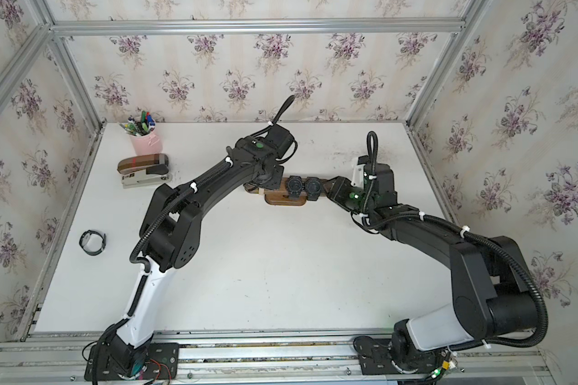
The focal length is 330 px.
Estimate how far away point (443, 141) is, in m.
1.100
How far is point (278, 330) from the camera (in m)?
0.798
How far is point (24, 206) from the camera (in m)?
0.865
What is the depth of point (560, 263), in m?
0.714
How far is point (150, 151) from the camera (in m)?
1.095
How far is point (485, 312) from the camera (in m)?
0.439
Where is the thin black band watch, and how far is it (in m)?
(84, 237), 0.900 m
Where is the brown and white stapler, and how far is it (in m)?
(146, 170), 1.020 m
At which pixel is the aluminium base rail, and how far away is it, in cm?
(313, 355), 75.8 cm
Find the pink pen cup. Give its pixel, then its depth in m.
(149, 144), 1.047 m
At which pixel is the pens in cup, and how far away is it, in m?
(142, 126), 1.034 m
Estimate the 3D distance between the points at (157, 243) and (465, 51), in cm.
102.4
